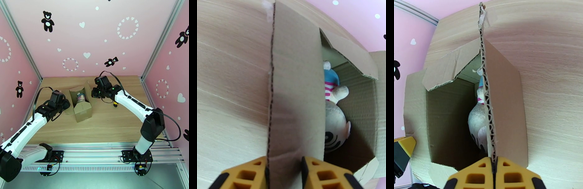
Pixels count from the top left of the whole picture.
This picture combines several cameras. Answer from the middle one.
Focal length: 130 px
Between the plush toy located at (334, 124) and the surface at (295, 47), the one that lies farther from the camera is the plush toy located at (334, 124).
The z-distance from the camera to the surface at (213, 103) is 21.5 cm.
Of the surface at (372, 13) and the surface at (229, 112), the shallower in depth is the surface at (229, 112).
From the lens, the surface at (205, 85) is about 21.1 cm away.
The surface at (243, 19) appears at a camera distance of 26.9 cm.
